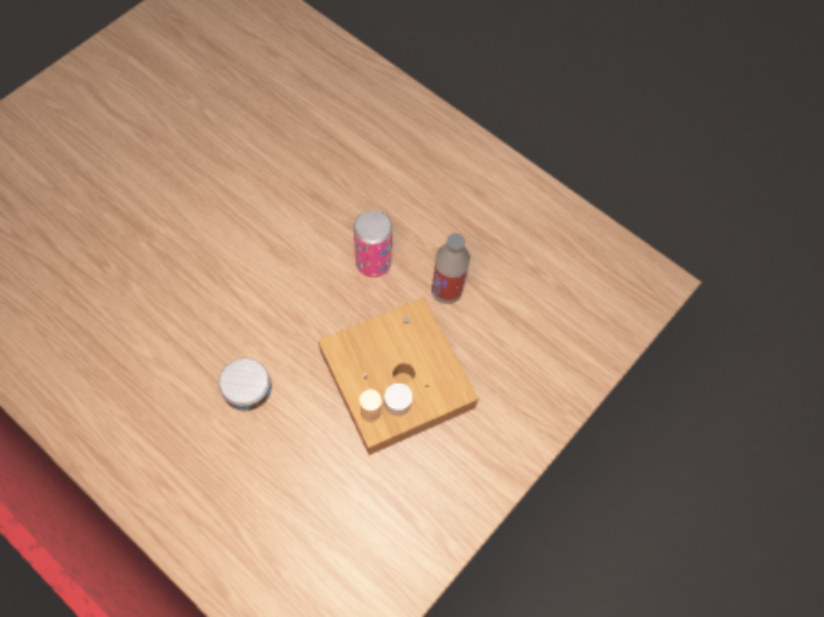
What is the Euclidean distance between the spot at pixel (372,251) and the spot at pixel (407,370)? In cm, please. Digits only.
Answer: 20.9
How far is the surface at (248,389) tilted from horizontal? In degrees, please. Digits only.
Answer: 1
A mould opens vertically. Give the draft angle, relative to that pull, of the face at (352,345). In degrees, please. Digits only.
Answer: 90
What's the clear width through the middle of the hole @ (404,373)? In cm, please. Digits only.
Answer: 3.7
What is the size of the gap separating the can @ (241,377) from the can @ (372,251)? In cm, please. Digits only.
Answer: 24.8
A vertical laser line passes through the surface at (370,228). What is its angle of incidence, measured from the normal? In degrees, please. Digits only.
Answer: 1
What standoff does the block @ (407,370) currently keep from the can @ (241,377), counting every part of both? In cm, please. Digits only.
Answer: 9.6
